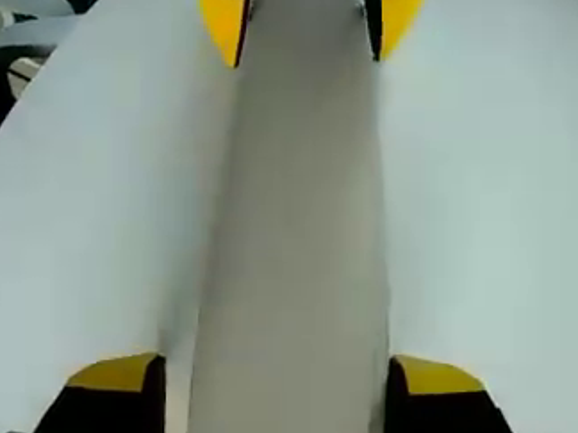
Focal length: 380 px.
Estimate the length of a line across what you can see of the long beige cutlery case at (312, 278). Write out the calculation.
Real size ≈ 5.3 cm
Endpoints: (209, 269), (387, 285)
Size in the image = √((387 - 209)² + (285 - 269)²) = 179 px
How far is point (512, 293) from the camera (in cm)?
12.9
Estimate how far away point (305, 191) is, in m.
0.11
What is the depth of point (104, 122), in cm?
17.0
